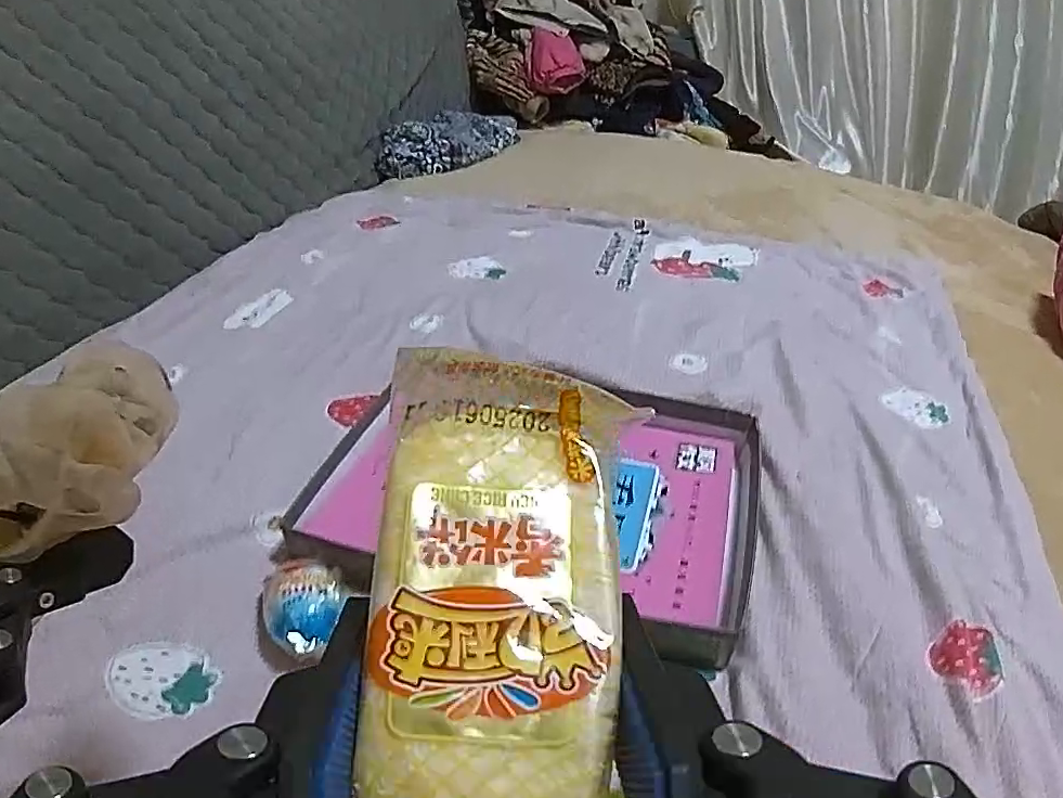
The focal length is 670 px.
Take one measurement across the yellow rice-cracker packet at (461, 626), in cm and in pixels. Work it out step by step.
Actual size: about 3.8 cm
Edge pixels: (369, 622), (619, 633)
Size in the image = sqrt((619 - 369)^2 + (633 - 622)^2) = 250 px
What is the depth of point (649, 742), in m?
0.080
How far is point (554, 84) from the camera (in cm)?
165.0
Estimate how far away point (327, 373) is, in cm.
63.6
